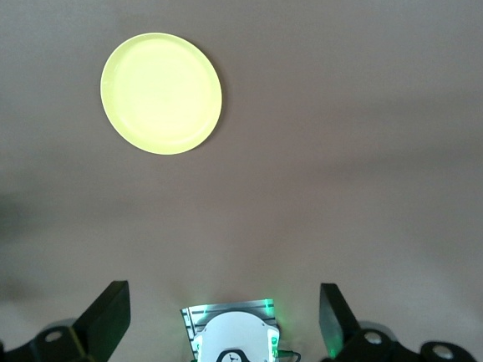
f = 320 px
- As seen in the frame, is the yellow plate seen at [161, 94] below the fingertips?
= no
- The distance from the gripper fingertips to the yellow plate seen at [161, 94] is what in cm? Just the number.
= 40.7
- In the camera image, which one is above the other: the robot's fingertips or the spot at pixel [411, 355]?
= the robot's fingertips
